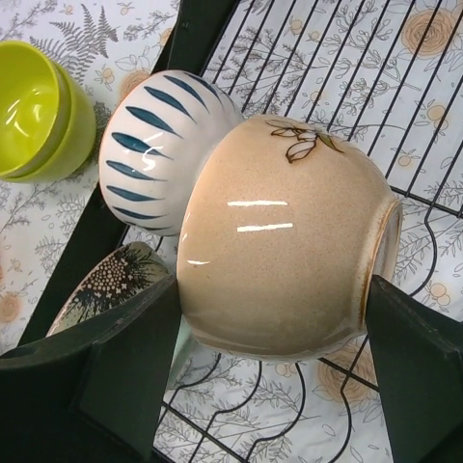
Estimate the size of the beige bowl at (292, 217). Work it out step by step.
Actual size: about 9.2 cm
Opposite edges: (258, 358), (319, 132)
Size in pixels = sqrt((319 - 258)^2 + (358 - 132)^2) = 234 px
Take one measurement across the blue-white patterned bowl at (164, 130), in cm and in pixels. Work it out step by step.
Actual size: about 10.1 cm
Opposite edges: (120, 219), (200, 78)
Size in pixels = sqrt((200 - 120)^2 + (219 - 78)^2) = 162 px
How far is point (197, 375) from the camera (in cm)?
30.7
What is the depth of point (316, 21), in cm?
31.3
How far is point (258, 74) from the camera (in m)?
0.32
